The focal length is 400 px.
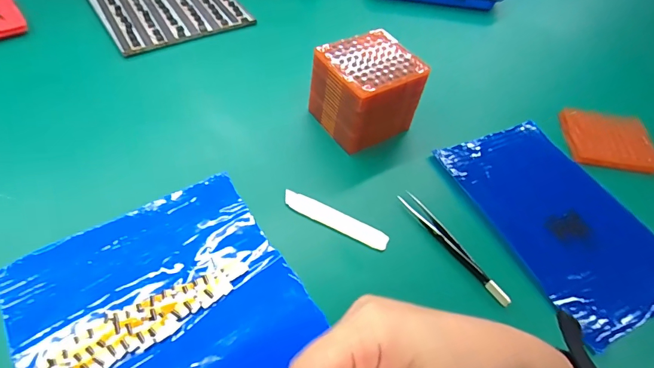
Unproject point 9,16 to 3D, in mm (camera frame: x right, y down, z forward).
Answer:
(-402, -212, 502)

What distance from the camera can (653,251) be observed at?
1.219ft

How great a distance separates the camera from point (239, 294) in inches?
12.34

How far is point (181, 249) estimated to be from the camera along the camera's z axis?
33.4 centimetres

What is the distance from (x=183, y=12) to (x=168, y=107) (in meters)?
0.17

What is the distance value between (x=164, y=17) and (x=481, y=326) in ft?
1.78

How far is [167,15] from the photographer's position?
541 mm

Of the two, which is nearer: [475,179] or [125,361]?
[125,361]

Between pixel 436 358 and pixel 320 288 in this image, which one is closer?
pixel 436 358

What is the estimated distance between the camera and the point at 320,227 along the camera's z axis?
0.35 meters

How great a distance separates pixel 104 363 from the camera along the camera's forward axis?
0.897 feet

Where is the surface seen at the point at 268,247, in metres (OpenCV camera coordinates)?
(-0.050, 0.055, 0.340)

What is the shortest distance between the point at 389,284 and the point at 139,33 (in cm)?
44.2

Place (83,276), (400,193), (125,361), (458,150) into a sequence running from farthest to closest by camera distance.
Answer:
1. (458,150)
2. (400,193)
3. (83,276)
4. (125,361)

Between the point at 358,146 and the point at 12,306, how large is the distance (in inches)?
12.52

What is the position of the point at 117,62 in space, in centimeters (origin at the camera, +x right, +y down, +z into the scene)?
(-25.3, -14.7, 48.0)

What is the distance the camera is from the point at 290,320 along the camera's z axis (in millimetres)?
305

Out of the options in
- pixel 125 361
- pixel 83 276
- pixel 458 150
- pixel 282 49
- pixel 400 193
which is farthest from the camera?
pixel 282 49

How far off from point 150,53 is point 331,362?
0.46 metres

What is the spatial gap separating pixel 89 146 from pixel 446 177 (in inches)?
14.88

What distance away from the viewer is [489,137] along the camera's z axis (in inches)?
17.71

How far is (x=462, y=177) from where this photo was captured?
1.326 ft
